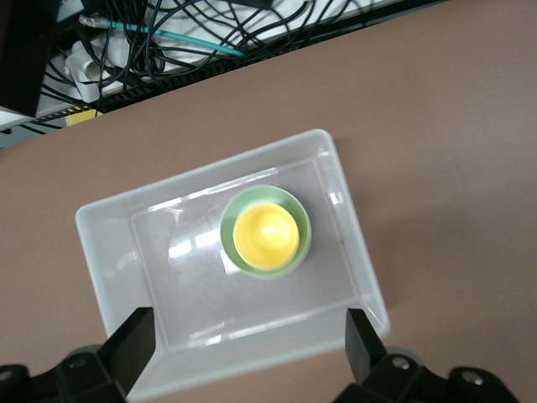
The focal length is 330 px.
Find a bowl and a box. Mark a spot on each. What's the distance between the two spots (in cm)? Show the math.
Bowl: pixel (264, 196), depth ≈ 44.3 cm
Box: pixel (110, 277), depth ≈ 43.1 cm
Offset in the image plane ≈ 23.3 cm
Depth offset = 44.3 - 43.1 = 1.2 cm
Straight-line distance = √(offset in the image plane² + depth offset²) = √(23.3² + 1.2²) = 23.3 cm
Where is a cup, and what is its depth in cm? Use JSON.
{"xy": [266, 237], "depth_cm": 39.5}
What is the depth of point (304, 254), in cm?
40.6
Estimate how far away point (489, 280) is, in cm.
43.6
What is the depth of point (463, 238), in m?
0.44
